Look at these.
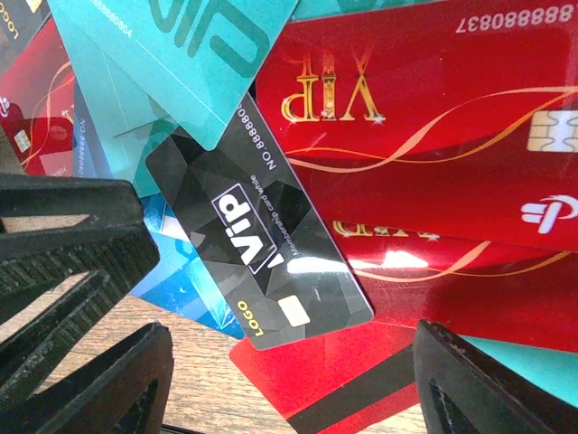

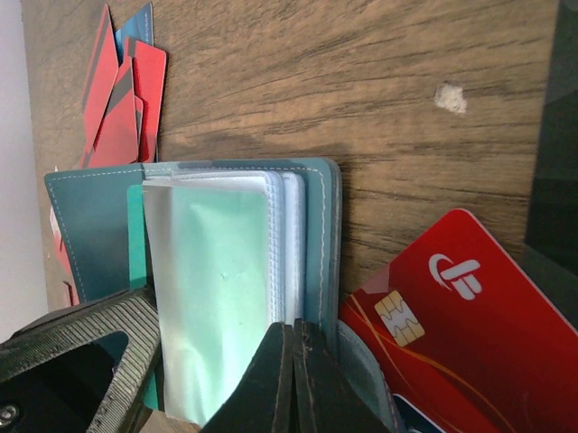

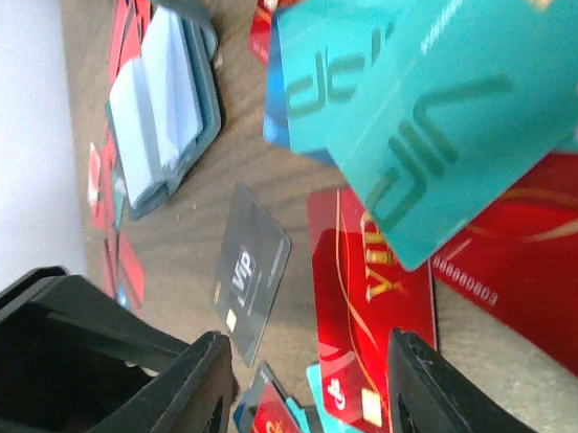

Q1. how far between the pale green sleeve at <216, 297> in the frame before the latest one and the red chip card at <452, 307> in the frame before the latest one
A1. 67 millimetres.

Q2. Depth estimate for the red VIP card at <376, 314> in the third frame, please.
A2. 133 millimetres.

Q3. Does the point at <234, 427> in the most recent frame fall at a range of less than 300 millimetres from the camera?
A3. Yep.

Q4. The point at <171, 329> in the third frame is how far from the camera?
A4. 323 millimetres.

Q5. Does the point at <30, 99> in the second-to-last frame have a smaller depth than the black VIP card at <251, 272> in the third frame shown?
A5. Nope.

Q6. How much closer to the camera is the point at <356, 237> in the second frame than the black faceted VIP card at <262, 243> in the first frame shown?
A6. 34 millimetres.

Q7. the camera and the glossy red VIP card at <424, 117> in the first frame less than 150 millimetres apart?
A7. Yep.

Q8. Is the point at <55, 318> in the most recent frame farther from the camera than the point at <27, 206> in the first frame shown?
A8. Yep.

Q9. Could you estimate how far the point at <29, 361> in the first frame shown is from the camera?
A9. 94 millimetres.

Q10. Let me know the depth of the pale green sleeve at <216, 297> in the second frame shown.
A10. 108 millimetres.

